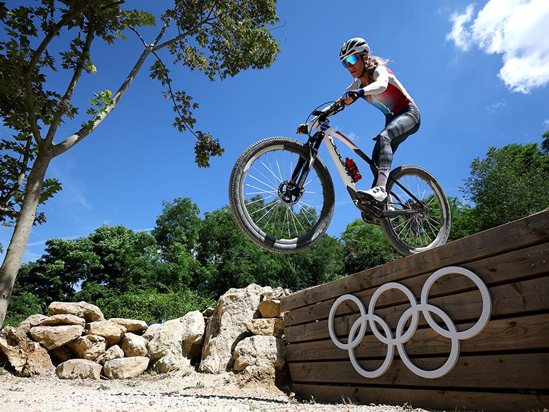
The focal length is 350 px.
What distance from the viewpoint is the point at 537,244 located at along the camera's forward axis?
2768mm

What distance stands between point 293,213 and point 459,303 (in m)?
1.74

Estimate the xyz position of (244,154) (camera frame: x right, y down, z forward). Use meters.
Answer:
(-0.29, -0.50, 3.37)

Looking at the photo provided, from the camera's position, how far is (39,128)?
7.15 m

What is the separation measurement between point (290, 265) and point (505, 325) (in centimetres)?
2348

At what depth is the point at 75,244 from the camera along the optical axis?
27.7 metres

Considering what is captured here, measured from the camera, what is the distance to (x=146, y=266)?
24700 mm

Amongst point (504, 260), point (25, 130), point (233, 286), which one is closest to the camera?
point (504, 260)

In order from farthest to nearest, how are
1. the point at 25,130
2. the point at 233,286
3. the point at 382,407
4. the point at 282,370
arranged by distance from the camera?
the point at 233,286 → the point at 25,130 → the point at 282,370 → the point at 382,407

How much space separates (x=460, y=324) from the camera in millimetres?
3191

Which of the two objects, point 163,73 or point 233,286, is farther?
point 233,286

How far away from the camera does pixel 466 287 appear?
3185 millimetres

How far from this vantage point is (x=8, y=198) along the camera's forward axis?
293 inches

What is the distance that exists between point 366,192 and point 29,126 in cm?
724

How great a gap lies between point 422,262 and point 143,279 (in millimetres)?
23021

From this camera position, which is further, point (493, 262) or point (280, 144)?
point (280, 144)

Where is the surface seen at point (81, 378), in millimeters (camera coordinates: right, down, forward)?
(-3836, 3427, 6949)

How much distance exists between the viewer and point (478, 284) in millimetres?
3045

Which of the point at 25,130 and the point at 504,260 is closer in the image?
the point at 504,260

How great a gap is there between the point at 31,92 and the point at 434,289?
7778 mm

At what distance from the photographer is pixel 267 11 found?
882 centimetres

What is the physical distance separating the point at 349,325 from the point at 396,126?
2485 millimetres

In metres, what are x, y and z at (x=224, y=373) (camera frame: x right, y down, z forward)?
(-0.89, 2.99, 6.24)
